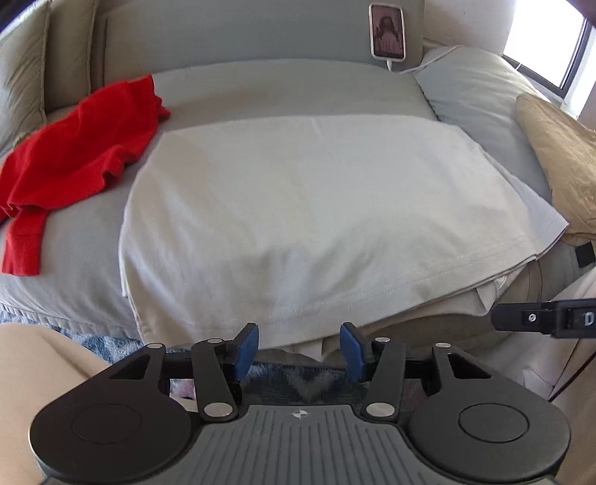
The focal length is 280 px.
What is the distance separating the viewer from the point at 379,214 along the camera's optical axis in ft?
0.695

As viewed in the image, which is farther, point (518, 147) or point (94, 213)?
point (518, 147)

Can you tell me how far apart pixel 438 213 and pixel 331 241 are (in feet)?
0.345

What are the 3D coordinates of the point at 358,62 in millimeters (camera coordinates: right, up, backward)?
(131, 462, -511)

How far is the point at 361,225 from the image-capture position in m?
0.204

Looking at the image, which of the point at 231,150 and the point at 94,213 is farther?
the point at 231,150

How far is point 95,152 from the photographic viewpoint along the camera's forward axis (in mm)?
263

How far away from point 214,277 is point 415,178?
0.673ft

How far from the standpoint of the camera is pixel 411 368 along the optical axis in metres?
0.088

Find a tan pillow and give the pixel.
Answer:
[559,164]

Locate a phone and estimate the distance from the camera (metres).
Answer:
(387,31), 0.452 metres

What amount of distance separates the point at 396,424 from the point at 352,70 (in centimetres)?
60.3

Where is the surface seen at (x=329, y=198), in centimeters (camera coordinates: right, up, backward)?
(2.2, 5.2, -22.2)

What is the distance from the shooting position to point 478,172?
261 millimetres

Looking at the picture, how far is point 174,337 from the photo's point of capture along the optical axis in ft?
0.612

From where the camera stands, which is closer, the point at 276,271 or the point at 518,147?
the point at 276,271

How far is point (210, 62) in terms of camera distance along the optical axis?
51.7 cm

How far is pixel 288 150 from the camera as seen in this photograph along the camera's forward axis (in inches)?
10.50

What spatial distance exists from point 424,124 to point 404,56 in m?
0.320
